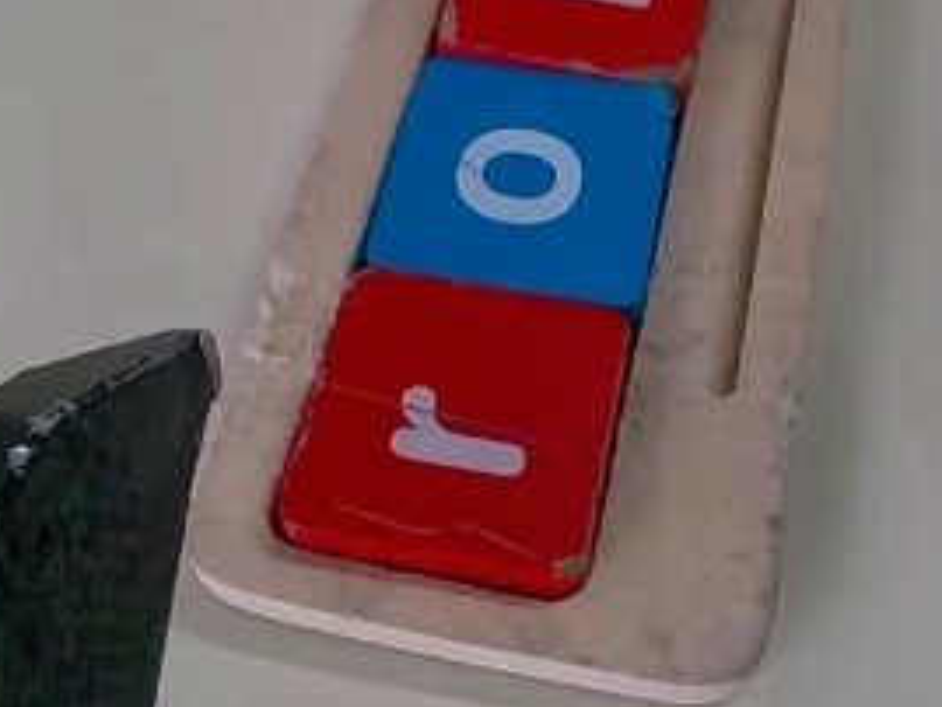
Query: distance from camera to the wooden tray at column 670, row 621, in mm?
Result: 139mm.
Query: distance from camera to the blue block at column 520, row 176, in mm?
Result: 160mm.
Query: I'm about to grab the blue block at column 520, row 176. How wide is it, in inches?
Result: 1.2in.
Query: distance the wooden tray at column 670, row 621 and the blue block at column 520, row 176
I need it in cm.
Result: 5.4cm.
